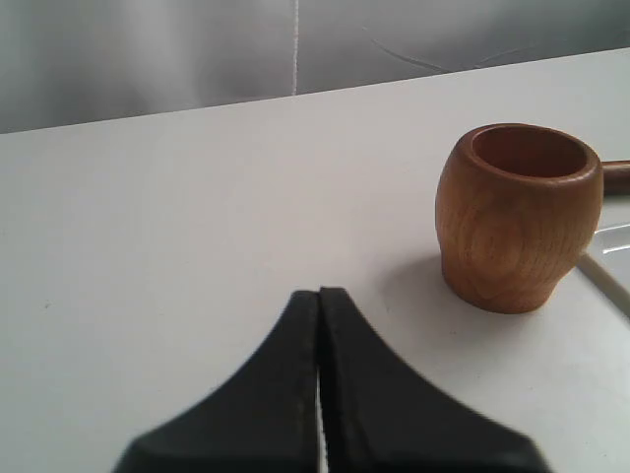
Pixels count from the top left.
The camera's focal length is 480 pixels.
Of the mortar at <517, 217> and the point at <394, 285>, the one sitting further away is the point at <394, 285>.
From the camera's viewpoint, the farther of the point at <526, 393> and the point at <228, 315> is the point at <228, 315>.
Along the optical axis, the point at <68, 294> lies beyond the point at <428, 346> by 3 inches.
From the mortar at <517, 217> to the point at <526, 393> it is 4 inches.
Measured in 3D, the distance from the point at <228, 315> to the point at <394, 285> is 5 inches.
From the viewpoint of this photo, the point at <430, 362> is 12 inches away.
